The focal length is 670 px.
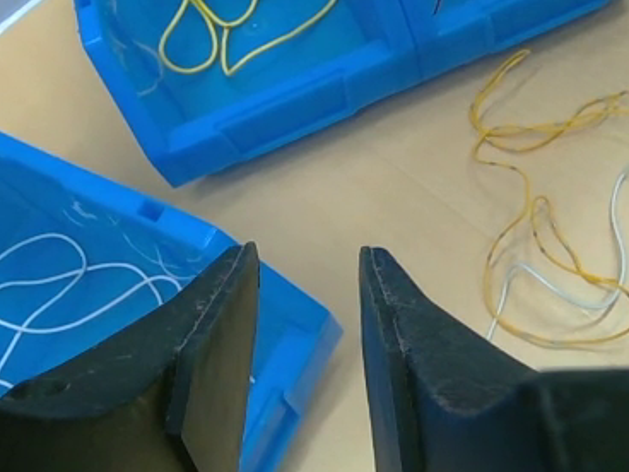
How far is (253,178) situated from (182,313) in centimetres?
29.4

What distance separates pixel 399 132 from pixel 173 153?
0.128 metres

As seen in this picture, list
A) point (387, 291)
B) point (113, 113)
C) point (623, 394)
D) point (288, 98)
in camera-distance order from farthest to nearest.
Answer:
point (113, 113), point (288, 98), point (387, 291), point (623, 394)

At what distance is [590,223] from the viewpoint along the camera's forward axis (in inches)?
13.14

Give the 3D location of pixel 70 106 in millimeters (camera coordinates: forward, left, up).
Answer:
(457, 167, 89)

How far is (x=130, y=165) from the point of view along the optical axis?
42.3cm

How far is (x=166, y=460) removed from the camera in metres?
0.072

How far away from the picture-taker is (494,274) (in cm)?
33.5

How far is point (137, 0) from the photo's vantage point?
1.398ft

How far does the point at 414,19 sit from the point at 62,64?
0.276 meters

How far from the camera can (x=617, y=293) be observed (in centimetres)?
31.5

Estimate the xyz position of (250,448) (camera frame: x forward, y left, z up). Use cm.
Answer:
(27.7, 2.6, -8.5)

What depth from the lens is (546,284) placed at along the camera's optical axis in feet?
1.071

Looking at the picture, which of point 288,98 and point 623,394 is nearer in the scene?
point 623,394

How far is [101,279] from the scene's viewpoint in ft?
1.264

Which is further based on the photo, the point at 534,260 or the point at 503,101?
the point at 503,101

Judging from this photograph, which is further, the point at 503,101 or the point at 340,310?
the point at 503,101

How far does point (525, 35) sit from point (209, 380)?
32.7cm

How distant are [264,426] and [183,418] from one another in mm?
211

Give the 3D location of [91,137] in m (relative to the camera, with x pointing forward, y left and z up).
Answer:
(0.441, 0.147, 0.065)

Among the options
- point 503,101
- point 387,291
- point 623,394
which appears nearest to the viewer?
point 623,394

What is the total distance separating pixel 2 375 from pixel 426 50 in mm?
288

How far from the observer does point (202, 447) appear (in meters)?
0.088
